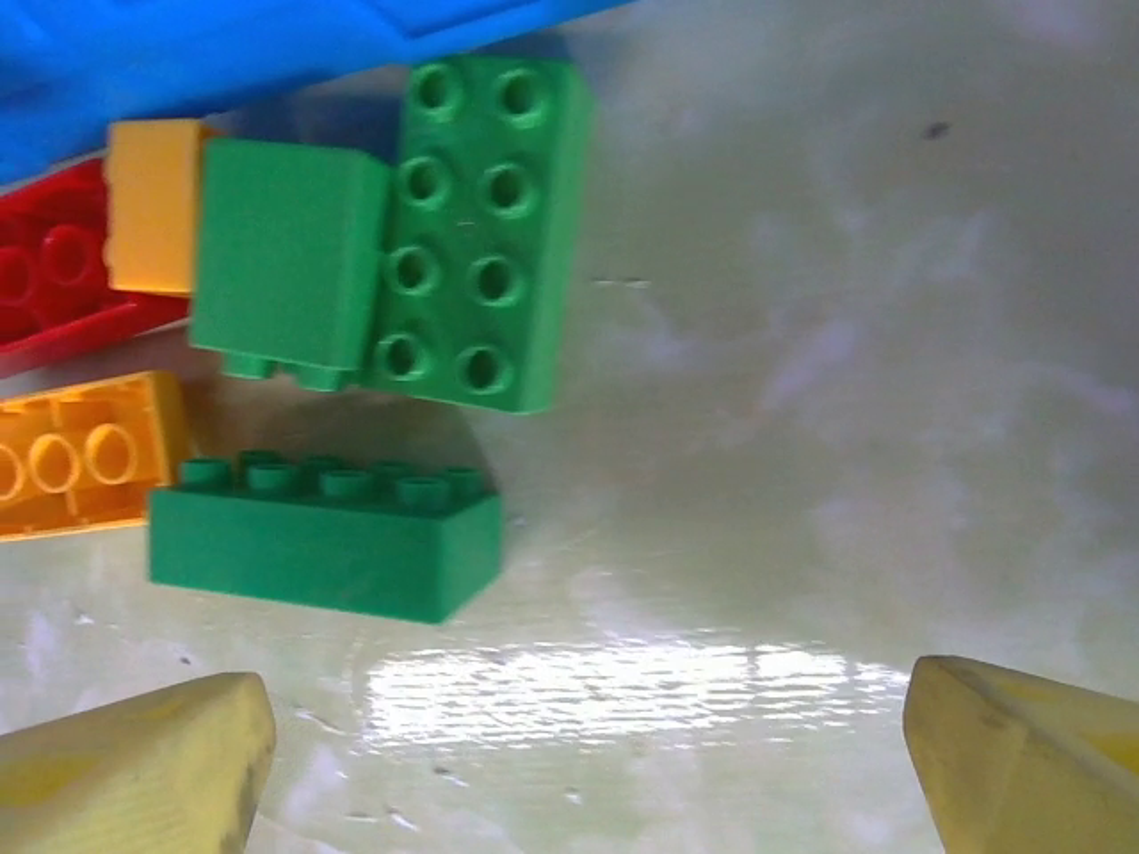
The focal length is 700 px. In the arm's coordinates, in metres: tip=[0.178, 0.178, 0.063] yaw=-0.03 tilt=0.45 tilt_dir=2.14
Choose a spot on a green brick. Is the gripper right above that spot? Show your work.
Green brick: at (290, 235)
Spot straight below the gripper: (653, 584)
Gap right in the image ≈ -0.059 m
Gap up in the image ≈ 0.070 m
Image right, in the arm's axes = (cos(yaw), sin(yaw)) = (cos(-0.03), sin(-0.03)) = (1.000, -0.030)
Image up, in the arm's axes = (-sin(yaw), cos(yaw)) = (0.030, 1.000)
Move = gap right · image right + gap up · image up = -0.059 · (1.000, -0.030) + 0.070 · (0.030, 1.000) = (-0.057, 0.072) m
Target = tip + move = (0.178, 0.178) + (-0.057, 0.072) = (0.121, 0.250) m
Distance to move = √((-0.057)² + 0.072²) = 0.092 m
Lined up (within 0.02 m)? 0.092 ≥ 0.02, so no
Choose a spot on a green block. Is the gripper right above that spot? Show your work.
Green block: at (385, 541)
Spot straight below the gripper: (653, 584)
Gap right in the image ≈ -0.043 m
Gap up in the image ≈ 0.016 m
Image right, in the arm's axes = (cos(yaw), sin(yaw)) = (cos(-0.03), sin(-0.03)) = (1.000, -0.030)
Image up, in the arm's axes = (-sin(yaw), cos(yaw)) = (0.030, 1.000)
Move = gap right · image right + gap up · image up = -0.043 · (1.000, -0.030) + 0.016 · (0.030, 1.000) = (-0.043, 0.017) m
Target = tip + move = (0.178, 0.178) + (-0.043, 0.017) = (0.135, 0.195) m
Distance to move = √((-0.043)² + 0.017²) = 0.046 m
Lined up (within 0.02 m)? 0.046 ≥ 0.02, so no
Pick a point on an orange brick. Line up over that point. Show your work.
Orange brick: at (84, 449)
Spot straight below the gripper: (653, 584)
Gap right in the image ≈ -0.123 m
Gap up in the image ≈ 0.030 m
Image right, in the arm's axes = (cos(yaw), sin(yaw)) = (cos(-0.03), sin(-0.03)) = (1.000, -0.030)
Image up, in the arm's axes = (-sin(yaw), cos(yaw)) = (0.030, 1.000)
Move = gap right · image right + gap up · image up = -0.123 · (1.000, -0.030) + 0.030 · (0.030, 1.000) = (-0.122, 0.034) m
Target = tip + move = (0.178, 0.178) + (-0.122, 0.034) = (0.056, 0.212) m
Distance to move = √((-0.122)² + 0.034²) = 0.127 m
Lined up before moving (within 0.02 m)? 0.127 ≥ 0.02, so no
